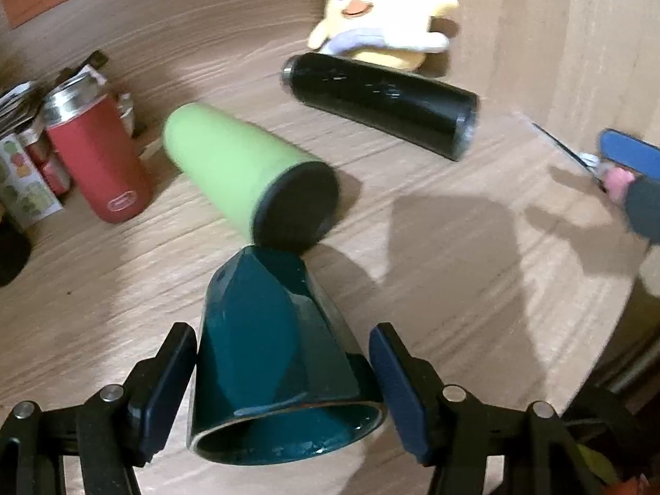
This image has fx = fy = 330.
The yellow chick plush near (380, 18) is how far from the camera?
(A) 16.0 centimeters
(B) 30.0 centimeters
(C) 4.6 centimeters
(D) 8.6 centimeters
B
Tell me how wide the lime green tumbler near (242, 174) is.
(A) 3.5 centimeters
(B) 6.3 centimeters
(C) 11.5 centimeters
B
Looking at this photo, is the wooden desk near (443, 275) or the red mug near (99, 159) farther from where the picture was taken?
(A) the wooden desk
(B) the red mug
B
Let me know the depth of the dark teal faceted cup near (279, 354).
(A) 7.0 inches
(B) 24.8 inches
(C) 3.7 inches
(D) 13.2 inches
C
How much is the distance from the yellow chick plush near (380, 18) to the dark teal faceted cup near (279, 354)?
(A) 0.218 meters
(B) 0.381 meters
B
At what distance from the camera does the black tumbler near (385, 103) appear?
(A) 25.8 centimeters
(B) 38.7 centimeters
A
